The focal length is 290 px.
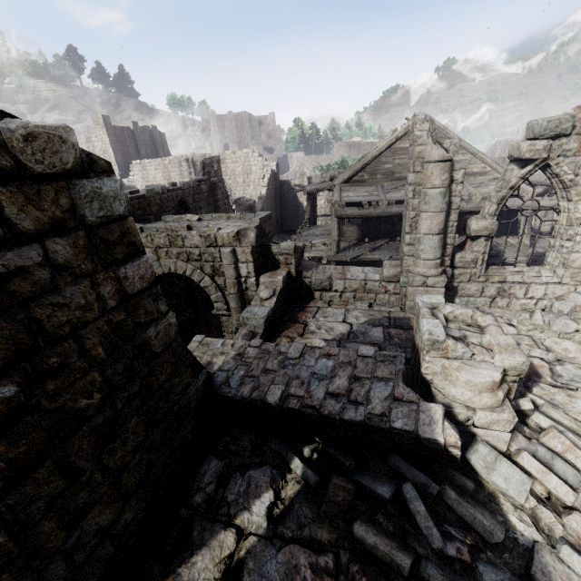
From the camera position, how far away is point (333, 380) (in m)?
4.67

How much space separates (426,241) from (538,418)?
15.7 feet

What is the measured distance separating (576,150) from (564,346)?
468 centimetres

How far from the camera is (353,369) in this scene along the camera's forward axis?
186 inches

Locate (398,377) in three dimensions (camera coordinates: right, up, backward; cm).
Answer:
(162, -130, -434)

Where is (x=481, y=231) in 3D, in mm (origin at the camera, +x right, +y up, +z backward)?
(5319, 1655, -8086)

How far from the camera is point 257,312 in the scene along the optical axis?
813 cm

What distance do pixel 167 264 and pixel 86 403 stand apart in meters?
7.46

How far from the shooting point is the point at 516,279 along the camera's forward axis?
8.45 metres

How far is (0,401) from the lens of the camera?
7.66 feet

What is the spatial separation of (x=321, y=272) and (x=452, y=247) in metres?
4.07

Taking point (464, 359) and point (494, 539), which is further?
point (464, 359)

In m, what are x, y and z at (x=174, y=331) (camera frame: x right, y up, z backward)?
(-1.74, -0.62, -4.37)

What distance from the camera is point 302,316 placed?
30.6 ft

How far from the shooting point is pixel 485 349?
423 centimetres

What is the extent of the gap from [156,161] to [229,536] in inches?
1494

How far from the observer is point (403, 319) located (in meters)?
8.70

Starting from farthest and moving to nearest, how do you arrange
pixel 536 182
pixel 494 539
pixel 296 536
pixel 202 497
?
pixel 536 182
pixel 202 497
pixel 296 536
pixel 494 539

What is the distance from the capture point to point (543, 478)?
3.79 meters

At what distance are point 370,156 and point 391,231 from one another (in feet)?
13.7

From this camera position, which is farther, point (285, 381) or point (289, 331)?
point (289, 331)

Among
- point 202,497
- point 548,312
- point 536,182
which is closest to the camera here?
point 202,497

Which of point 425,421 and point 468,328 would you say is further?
point 468,328
